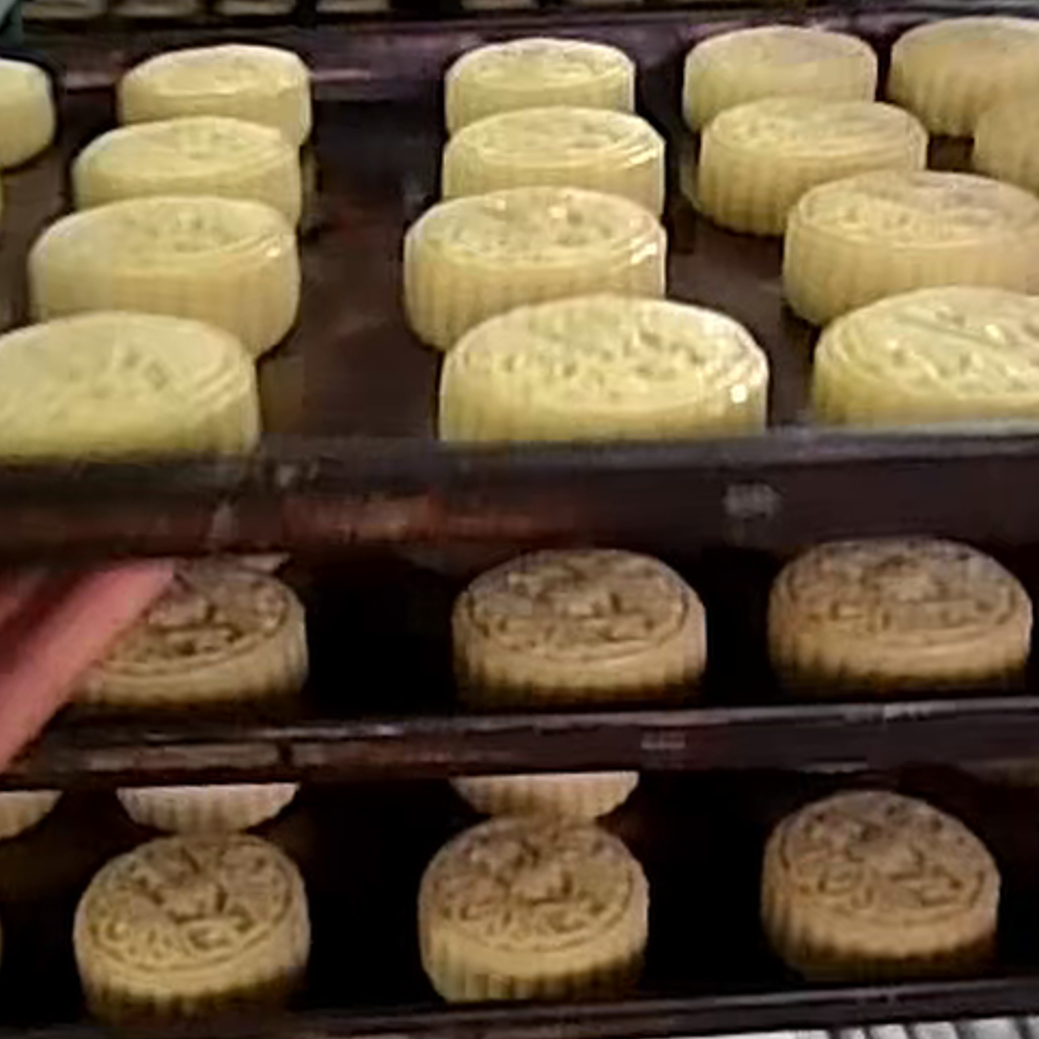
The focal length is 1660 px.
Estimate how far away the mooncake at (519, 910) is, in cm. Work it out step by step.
Endpoints: (416, 910), (650, 910)
Physical span ~ 6.9 cm
Span in the image = 650 - 416 = 234 px
Depth = focal length * physical span / span in the image = 1660 * 6.9 / 234 = 48.9 cm
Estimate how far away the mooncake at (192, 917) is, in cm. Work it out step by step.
Endpoints: (71, 929), (311, 929)
Physical span ~ 7.0 cm
Span in the image = 311 - 71 = 240 px
Depth = focal length * physical span / span in the image = 1660 * 7.0 / 240 = 48.4 cm
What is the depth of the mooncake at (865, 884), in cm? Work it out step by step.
Endpoints: (759, 884), (1000, 884)
Physical span ~ 7.2 cm
Span in the image = 1000 - 759 = 241 px
Depth = focal length * physical span / span in the image = 1660 * 7.2 / 241 = 49.6 cm
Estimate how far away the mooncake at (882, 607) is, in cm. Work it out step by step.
Endpoints: (765, 617), (1033, 617)
Physical span ~ 7.2 cm
Span in the image = 1033 - 765 = 268 px
Depth = focal length * physical span / span in the image = 1660 * 7.2 / 268 = 44.6 cm
